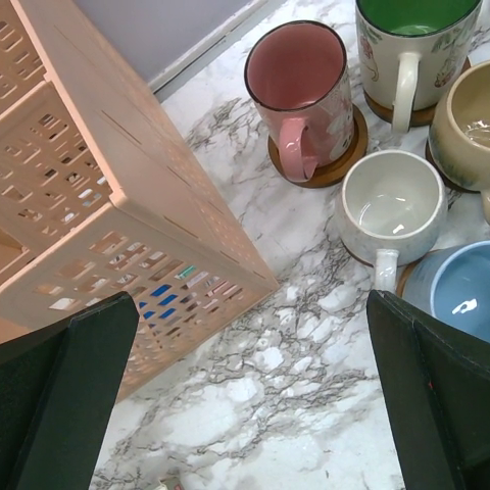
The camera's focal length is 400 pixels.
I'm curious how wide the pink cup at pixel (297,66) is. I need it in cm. roughly 7.6 cm
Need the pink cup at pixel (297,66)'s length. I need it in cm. roughly 13.4 cm
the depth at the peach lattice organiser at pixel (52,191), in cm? roughly 25.1 cm
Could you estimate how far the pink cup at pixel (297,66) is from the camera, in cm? roughly 36.1 cm
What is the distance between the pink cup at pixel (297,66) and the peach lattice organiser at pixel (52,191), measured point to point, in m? roughly 0.235 m
